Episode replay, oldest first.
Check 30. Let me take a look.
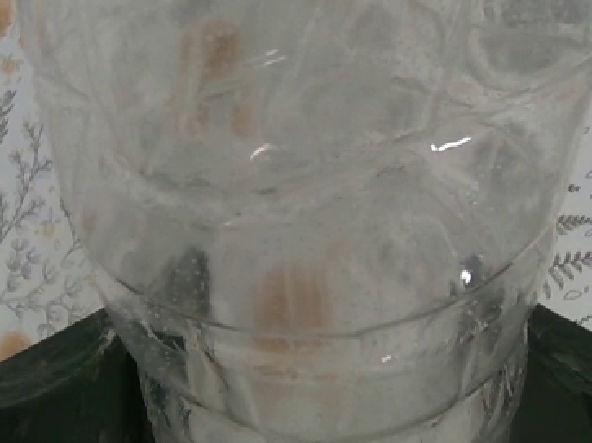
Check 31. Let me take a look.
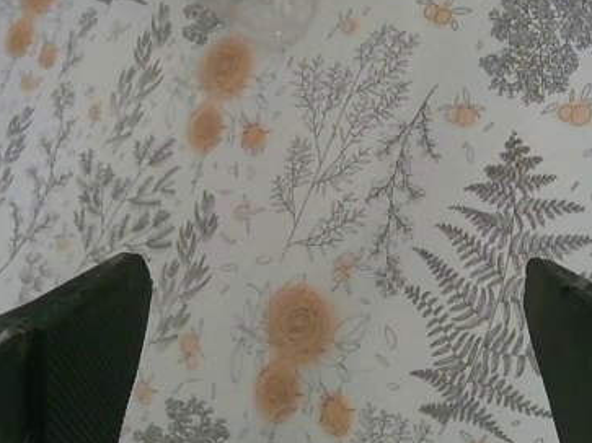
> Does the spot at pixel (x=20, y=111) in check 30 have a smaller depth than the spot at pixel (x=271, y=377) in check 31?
No
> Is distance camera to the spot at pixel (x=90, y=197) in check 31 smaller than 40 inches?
Yes
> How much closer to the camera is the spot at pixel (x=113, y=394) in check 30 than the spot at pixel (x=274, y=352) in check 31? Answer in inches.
11.6
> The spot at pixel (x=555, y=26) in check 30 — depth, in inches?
12.3
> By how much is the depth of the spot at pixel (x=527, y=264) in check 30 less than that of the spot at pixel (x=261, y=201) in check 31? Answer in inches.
3.2
